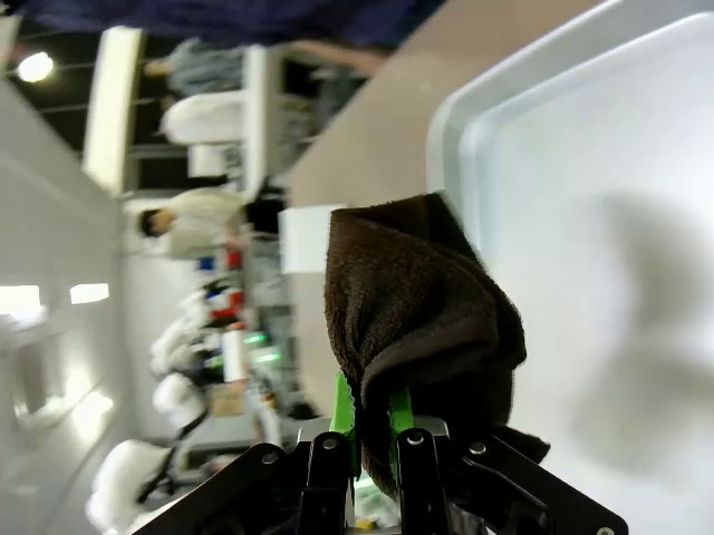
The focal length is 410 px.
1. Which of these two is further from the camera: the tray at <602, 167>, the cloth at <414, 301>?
the tray
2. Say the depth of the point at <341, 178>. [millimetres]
664 millimetres
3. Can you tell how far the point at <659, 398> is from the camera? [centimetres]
17.3 centimetres
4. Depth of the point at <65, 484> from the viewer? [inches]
88.8 inches
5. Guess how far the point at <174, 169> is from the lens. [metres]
4.586 metres
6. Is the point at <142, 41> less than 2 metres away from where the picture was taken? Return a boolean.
false
